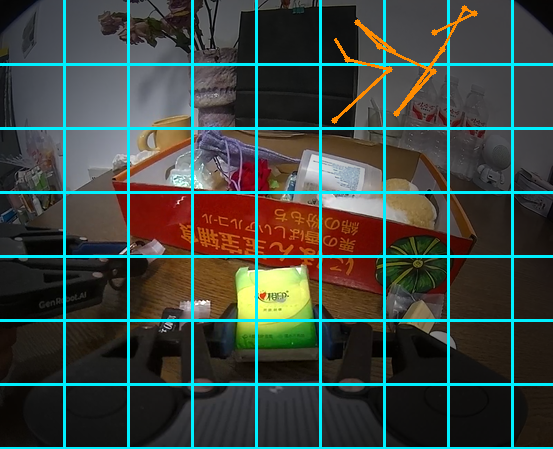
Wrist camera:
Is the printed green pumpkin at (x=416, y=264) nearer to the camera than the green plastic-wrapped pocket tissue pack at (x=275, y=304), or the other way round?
The green plastic-wrapped pocket tissue pack

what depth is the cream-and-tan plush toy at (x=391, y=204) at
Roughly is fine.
21 centimetres

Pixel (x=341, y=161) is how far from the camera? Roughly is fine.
24 centimetres

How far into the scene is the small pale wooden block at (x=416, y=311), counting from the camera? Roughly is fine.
16 centimetres

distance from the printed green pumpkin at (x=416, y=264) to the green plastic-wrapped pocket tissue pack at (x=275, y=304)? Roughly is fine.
11 centimetres

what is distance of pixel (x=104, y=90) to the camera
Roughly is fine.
72 centimetres

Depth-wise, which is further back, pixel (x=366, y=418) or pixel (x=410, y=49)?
Pixel (x=410, y=49)

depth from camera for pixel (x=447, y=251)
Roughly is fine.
16 centimetres

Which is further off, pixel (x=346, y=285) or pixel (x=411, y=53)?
Pixel (x=411, y=53)

